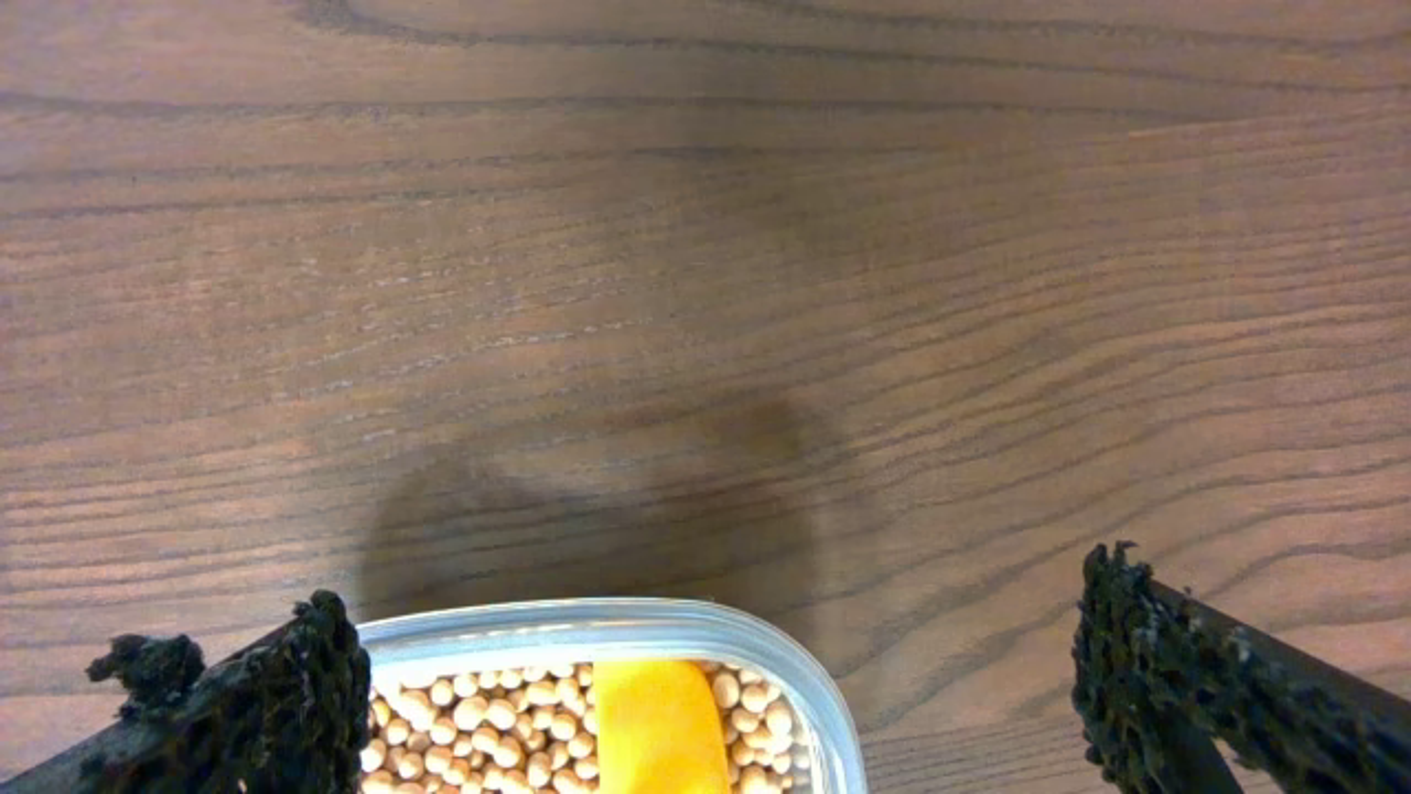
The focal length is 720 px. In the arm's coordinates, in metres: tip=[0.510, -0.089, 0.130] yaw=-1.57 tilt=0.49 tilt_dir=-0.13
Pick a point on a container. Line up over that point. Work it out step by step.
Container: pixel (580, 629)
Where the gripper would land: (671, 524)
Offset right in the image ≈ -0.022 m
Offset up in the image ≈ -0.015 m
Image right, in the arm's axes = (cos(yaw), sin(yaw)) = (cos(-1.57), sin(-1.57)) = (0.001, -1.000)
Image up, in the arm's axes = (-sin(yaw), cos(yaw)) = (1.000, 0.001)
Move = offset right · image right + offset up · image up = -0.022 · (0.001, -1.000) + (-0.015) · (1.000, 0.001) = (-0.015, 0.022) m
Goal = tip + move = (0.510, -0.089) + (-0.015, 0.022) = (0.495, -0.067) m
Distance to move = √((-0.015)² + 0.022²) = 0.027 m
Lined up before moving (within 0.02 m)? 0.027 ≥ 0.02, so no
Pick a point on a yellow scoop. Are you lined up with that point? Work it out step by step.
Yellow scoop: pixel (658, 717)
Where the gripper would land: (671, 524)
Offset right in the image ≈ -0.004 m
Offset up in the image ≈ -0.038 m
Image right, in the arm's axes = (cos(yaw), sin(yaw)) = (cos(-1.57), sin(-1.57)) = (0.001, -1.000)
Image up, in the arm's axes = (-sin(yaw), cos(yaw)) = (1.000, 0.001)
Move = offset right · image right + offset up · image up = -0.004 · (0.001, -1.000) + (-0.038) · (1.000, 0.001) = (-0.038, 0.004) m
Goal = tip + move = (0.510, -0.089) + (-0.038, 0.004) = (0.472, -0.085) m
Distance to move = √((-0.038)² + 0.004²) = 0.038 m
Lined up (within 0.02 m)? 0.038 ≥ 0.02, so no
